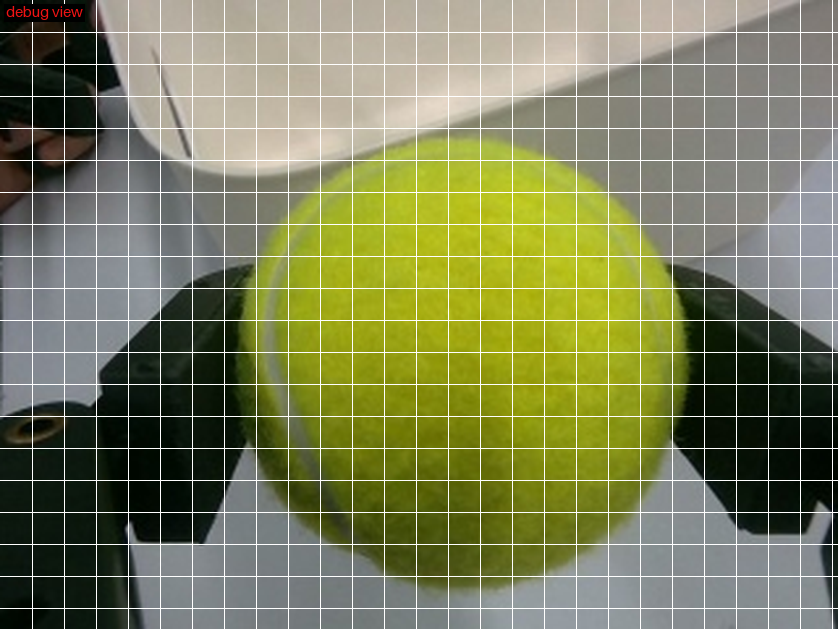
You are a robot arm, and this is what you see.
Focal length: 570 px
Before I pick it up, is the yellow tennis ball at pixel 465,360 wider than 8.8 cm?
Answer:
nope
